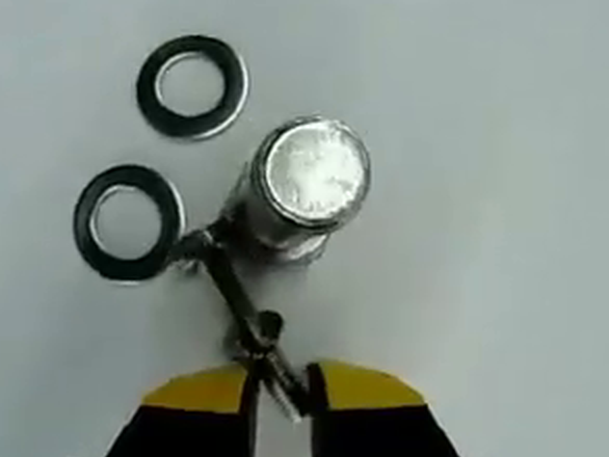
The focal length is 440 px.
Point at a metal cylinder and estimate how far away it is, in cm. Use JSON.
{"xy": [304, 181], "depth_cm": 6.7}
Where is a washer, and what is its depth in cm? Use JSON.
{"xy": [183, 127], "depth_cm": 13.8}
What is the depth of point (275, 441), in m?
0.120
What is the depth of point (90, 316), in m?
0.127
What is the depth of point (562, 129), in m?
0.145
